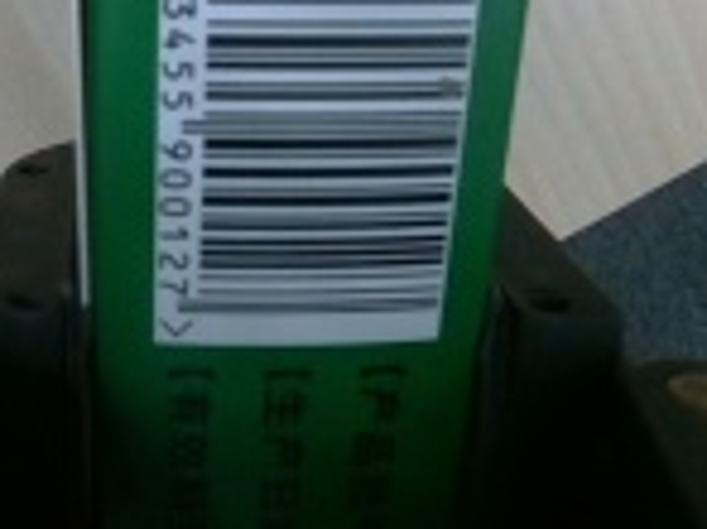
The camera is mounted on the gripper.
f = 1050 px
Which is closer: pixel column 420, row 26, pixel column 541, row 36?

pixel column 420, row 26

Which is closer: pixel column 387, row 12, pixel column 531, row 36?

pixel column 387, row 12

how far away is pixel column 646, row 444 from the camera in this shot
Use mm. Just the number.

74

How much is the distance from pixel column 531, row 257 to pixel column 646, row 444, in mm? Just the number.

20

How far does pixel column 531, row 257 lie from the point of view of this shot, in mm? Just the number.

90

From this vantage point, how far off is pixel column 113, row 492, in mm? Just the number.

82

